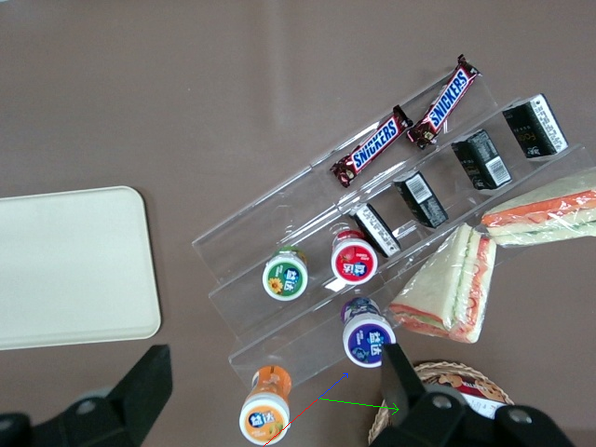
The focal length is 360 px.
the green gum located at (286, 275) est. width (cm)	6.0
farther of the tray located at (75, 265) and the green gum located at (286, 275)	tray
